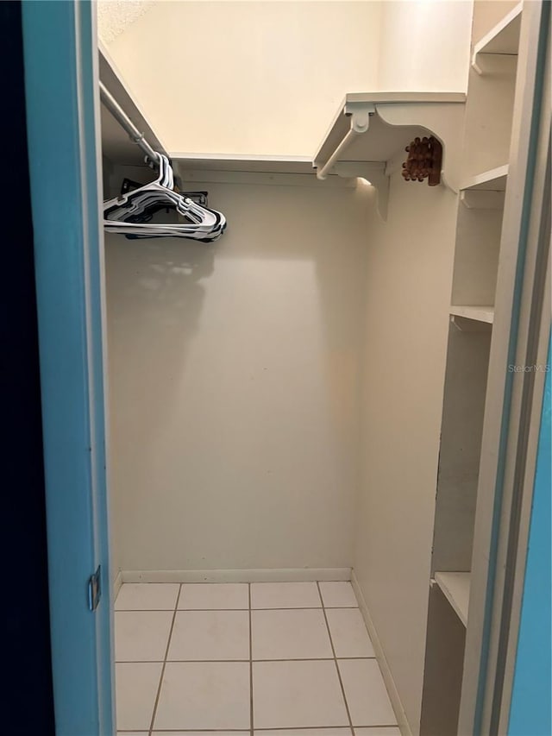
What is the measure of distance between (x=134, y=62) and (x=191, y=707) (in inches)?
104

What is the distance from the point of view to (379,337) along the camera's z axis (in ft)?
7.64

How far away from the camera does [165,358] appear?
8.54 ft

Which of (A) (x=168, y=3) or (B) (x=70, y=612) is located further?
(A) (x=168, y=3)

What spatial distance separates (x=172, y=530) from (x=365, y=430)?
3.60ft

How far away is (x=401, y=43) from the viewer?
202 centimetres

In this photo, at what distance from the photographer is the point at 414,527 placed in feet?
5.83

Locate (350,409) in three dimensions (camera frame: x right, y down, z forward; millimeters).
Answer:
(371, 206, 2691)

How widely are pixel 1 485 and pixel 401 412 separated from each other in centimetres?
146

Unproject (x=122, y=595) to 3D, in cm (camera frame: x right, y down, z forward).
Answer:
(-75, 111, 264)

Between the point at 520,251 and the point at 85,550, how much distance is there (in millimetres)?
806

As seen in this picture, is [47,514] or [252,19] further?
[252,19]

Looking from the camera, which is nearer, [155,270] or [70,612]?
[70,612]

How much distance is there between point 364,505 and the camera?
2.60 metres

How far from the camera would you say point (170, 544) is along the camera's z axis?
9.02 feet

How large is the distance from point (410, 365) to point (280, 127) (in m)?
1.33

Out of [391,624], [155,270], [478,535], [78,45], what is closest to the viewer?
[78,45]

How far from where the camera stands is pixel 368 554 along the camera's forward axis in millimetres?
2480

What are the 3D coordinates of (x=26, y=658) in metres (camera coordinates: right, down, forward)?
(-0.38, 0.44, 0.82)

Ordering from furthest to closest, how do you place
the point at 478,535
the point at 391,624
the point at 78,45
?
the point at 391,624
the point at 478,535
the point at 78,45

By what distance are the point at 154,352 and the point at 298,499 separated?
103cm

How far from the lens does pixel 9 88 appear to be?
2.36 ft

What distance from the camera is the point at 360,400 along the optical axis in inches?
106
